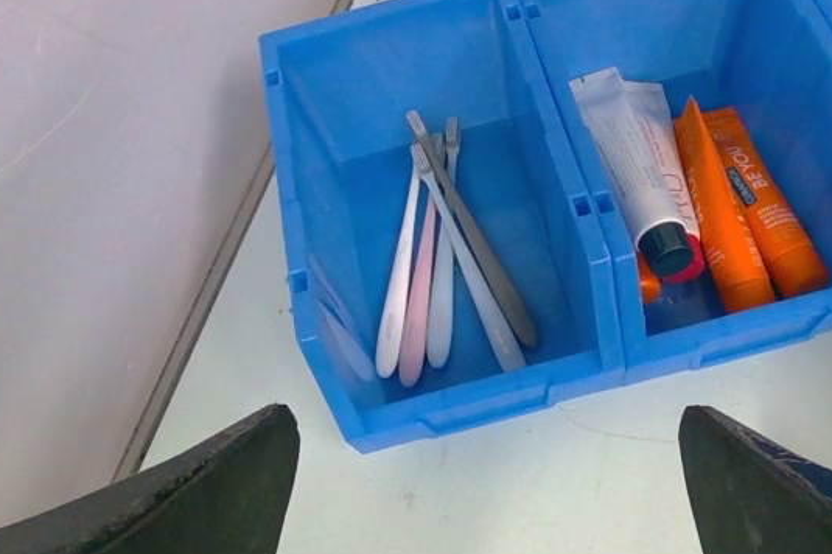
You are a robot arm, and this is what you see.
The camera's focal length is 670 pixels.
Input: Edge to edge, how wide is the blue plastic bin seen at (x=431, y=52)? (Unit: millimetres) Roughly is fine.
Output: 151 millimeters
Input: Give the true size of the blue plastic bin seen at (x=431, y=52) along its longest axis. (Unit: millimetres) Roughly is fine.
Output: 259 millimeters
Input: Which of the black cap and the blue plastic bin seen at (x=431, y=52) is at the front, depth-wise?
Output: the black cap
